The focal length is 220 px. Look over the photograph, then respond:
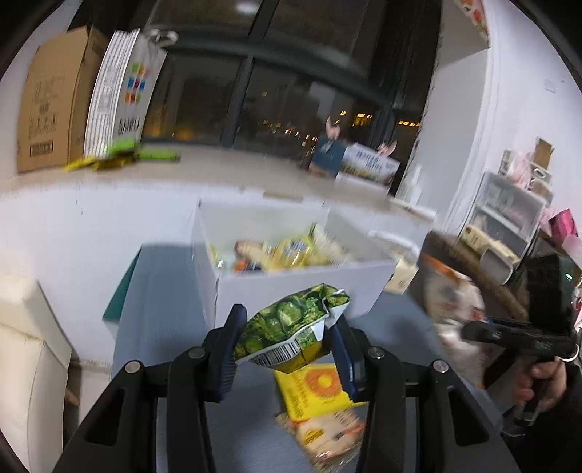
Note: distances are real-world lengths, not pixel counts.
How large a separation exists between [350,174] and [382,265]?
59.9cm

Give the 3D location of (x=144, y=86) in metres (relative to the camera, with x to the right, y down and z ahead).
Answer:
(-0.502, -0.582, 0.499)

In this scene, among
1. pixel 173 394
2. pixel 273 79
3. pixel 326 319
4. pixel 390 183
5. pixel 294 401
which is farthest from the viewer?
pixel 390 183

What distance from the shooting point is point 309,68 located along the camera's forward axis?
707mm

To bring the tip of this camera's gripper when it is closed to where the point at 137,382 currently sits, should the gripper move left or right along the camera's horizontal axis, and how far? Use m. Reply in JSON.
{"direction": "left", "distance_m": 0.051}

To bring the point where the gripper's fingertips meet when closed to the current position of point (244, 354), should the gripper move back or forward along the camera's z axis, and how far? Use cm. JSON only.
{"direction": "back", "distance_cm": 3.0}

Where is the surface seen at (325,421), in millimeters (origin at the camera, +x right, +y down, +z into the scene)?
(41, 182, 187)

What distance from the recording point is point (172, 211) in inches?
15.05

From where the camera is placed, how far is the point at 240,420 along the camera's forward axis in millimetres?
183

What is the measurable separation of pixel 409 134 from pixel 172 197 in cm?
104.5

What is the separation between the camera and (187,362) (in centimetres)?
7.0

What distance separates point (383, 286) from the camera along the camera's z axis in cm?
35.6

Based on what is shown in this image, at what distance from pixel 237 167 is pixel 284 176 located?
132mm

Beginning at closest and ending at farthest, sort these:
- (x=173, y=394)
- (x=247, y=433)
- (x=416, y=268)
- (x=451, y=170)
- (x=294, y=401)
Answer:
(x=173, y=394) → (x=247, y=433) → (x=294, y=401) → (x=416, y=268) → (x=451, y=170)

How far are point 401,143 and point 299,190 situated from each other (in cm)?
77.3

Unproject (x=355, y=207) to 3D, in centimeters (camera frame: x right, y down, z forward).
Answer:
(16.5, -10.8, 52.0)

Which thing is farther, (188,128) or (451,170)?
(188,128)

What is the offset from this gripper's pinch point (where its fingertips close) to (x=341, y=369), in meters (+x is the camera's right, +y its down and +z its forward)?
(0.023, 0.014, -0.049)

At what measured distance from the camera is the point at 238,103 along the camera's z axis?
2.417ft

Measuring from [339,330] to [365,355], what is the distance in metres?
0.021

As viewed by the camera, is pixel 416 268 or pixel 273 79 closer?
pixel 416 268

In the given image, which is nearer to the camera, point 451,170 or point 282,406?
point 282,406

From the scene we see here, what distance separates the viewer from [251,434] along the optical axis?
17.2 centimetres

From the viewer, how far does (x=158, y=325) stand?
0.254m

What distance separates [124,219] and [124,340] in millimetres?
248

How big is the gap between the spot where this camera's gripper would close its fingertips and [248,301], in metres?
0.107

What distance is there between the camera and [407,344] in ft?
1.105
